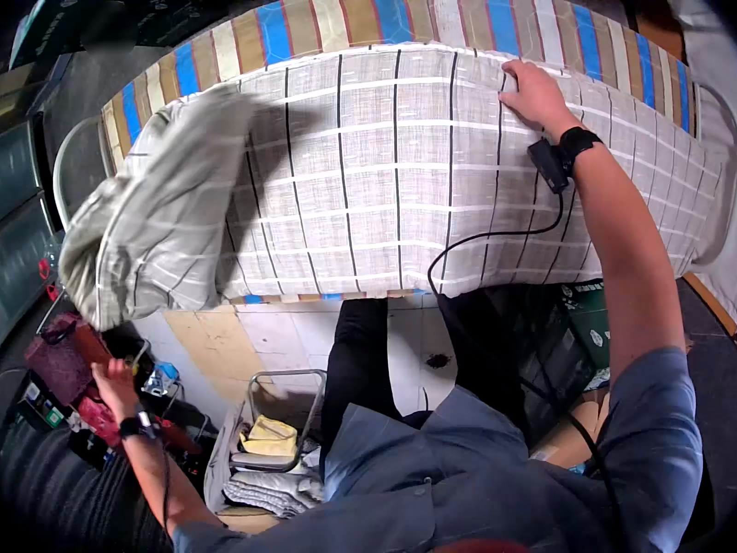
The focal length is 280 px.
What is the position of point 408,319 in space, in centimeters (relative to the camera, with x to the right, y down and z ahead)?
(18.2, 19.7, 128.1)

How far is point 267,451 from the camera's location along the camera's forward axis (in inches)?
44.83

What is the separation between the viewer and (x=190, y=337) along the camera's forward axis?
1.578m

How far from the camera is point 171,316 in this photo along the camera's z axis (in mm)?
1474

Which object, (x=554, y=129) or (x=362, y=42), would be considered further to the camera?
(x=362, y=42)

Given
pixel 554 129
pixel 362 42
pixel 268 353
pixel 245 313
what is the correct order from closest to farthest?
pixel 554 129 → pixel 362 42 → pixel 245 313 → pixel 268 353

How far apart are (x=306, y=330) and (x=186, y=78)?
4.037 ft

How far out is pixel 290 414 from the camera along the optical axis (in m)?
1.843

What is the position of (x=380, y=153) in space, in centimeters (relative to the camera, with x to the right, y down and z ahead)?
(2.1, -21.9, 47.2)

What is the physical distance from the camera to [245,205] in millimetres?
550

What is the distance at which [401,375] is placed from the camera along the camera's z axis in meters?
1.557

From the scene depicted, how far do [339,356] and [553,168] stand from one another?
56.4 centimetres

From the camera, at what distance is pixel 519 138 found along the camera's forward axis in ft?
1.413

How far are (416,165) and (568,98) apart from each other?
35.1cm

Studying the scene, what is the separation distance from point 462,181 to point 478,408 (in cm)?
42.7

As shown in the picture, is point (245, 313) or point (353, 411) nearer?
point (353, 411)

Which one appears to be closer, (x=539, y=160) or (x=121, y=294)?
(x=539, y=160)

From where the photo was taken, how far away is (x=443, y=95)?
389 mm

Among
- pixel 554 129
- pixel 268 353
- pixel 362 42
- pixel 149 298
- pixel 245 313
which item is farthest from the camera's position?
pixel 268 353

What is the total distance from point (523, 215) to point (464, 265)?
16.8cm

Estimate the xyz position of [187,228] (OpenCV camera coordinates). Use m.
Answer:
(-0.275, -0.073, 0.362)

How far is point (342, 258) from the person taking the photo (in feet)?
1.965

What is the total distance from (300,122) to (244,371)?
169.2 cm
